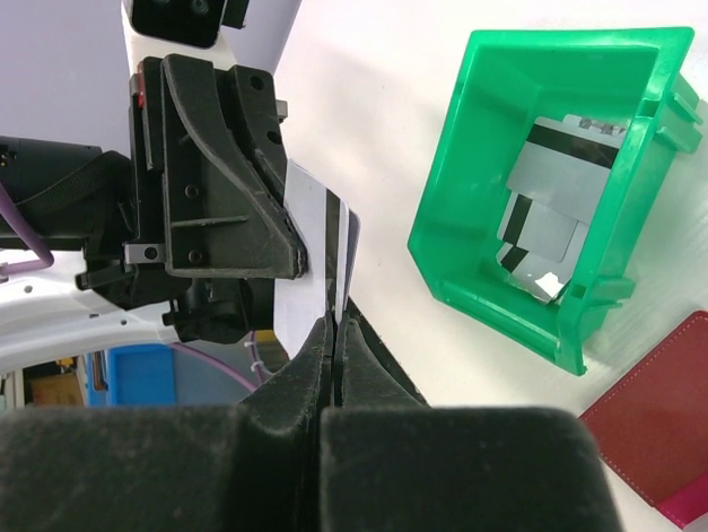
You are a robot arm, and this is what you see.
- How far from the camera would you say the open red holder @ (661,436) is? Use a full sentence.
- Looking through the camera, the open red holder @ (661,436) is about 24.4cm away.
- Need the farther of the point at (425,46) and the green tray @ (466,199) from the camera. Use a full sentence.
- Seen from the camera, of the point at (425,46) and the green tray @ (466,199) the further one is the point at (425,46).
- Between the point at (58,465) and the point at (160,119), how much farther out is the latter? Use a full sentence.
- Seen from the camera, the point at (160,119) lies further off than the point at (58,465) by about 16.9cm.
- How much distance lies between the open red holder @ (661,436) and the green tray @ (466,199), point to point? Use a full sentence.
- Going straight from the open red holder @ (661,436) to the green tray @ (466,199) covers 18.2cm.
